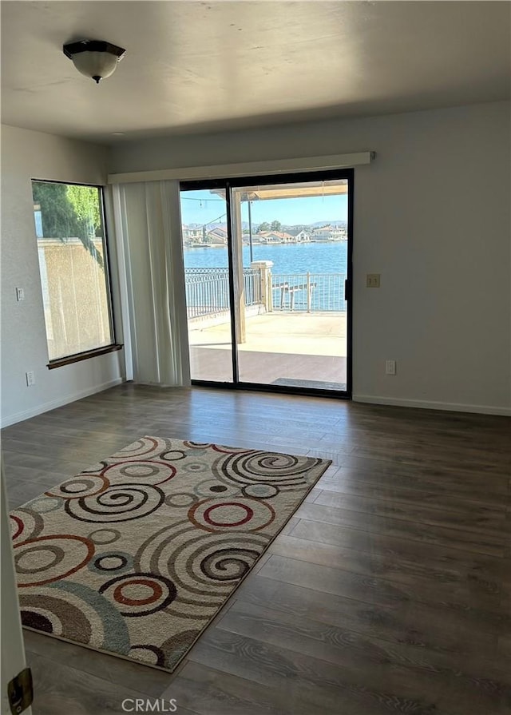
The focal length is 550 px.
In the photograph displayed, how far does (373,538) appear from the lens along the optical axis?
2.74m

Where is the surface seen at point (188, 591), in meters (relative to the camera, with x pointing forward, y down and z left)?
(2.37, 1.01, 0.29)

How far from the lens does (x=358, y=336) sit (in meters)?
5.01

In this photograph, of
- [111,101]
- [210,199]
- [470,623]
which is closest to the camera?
[470,623]

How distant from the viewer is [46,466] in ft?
12.4

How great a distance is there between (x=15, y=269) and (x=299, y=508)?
321 cm

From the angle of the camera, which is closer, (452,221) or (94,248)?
(452,221)

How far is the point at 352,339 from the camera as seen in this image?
5.05m

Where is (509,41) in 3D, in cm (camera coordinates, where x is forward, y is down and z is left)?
(284, -164, -131)

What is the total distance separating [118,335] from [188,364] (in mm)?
884

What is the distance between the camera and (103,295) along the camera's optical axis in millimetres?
5859

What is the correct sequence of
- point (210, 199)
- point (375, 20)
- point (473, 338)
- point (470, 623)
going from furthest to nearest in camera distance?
point (210, 199), point (473, 338), point (375, 20), point (470, 623)

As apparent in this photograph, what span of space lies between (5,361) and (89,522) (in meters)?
2.19

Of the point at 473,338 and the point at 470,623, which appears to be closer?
the point at 470,623

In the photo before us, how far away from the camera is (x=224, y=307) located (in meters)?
5.68

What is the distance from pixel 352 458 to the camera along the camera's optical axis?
12.2 ft

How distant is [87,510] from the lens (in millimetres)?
3135

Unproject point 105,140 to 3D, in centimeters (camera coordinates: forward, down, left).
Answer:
(537, -212, 146)

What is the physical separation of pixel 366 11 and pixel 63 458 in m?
3.29

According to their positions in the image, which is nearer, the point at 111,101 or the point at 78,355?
the point at 111,101

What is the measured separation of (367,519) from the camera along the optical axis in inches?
115

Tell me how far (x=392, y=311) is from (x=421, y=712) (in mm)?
3521

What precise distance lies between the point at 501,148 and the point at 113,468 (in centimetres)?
375
